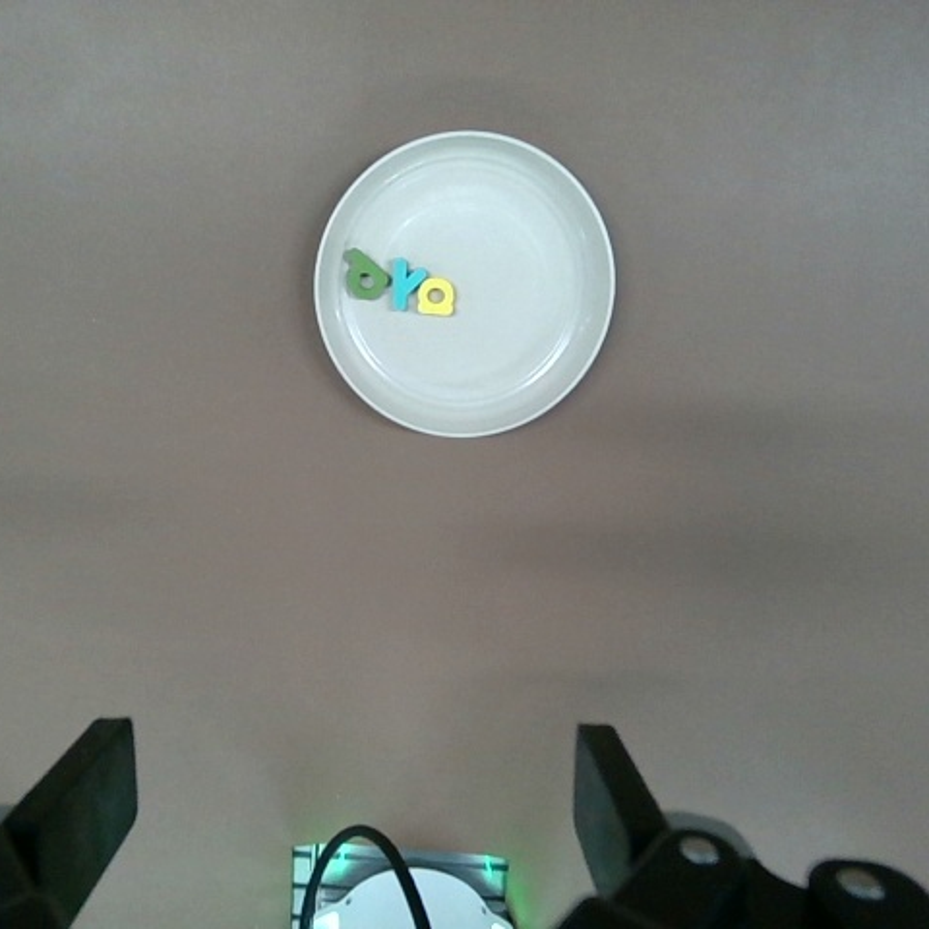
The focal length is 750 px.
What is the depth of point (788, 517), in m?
0.57
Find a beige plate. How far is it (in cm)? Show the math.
Pixel: (467, 281)
Edge pixels: (463, 132), (463, 436)
Apparent span = 436 − 132 = 304 px
Physical span ≈ 19.8 cm
Distance = focal length × physical span / apparent span = 750 × 19.8 / 304 = 48.8 cm
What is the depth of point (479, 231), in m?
0.50
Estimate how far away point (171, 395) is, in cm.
54.5
